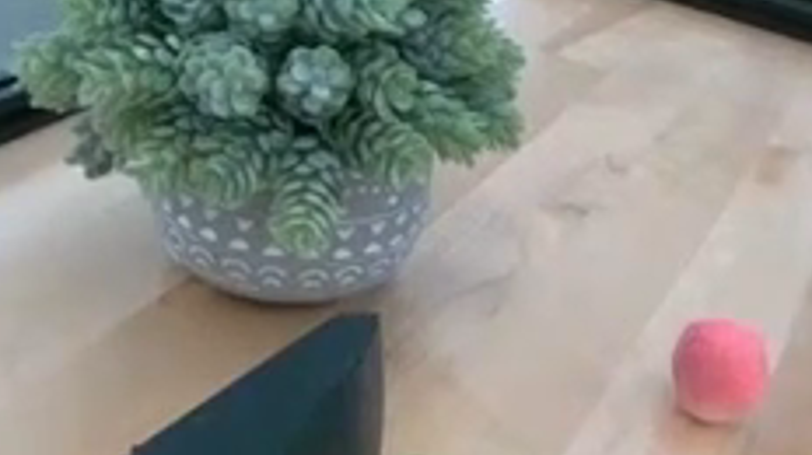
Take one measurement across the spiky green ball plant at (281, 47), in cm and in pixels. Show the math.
Real size ≈ 14.5 cm
Endpoints: (19, 47), (516, 47)
Size in the image = 516 − 19 = 497 px
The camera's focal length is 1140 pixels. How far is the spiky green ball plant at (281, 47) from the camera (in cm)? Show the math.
Depth = focal length × real size ÷ size in the image = 1140 × 14.5 ÷ 497 = 33.3 cm
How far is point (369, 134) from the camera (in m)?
0.319
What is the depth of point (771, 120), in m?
0.592
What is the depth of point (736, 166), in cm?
53.6
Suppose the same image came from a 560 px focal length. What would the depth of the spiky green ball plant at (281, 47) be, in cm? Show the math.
Depth = focal length × real size ÷ size in the image = 560 × 14.5 ÷ 497 = 16.3 cm
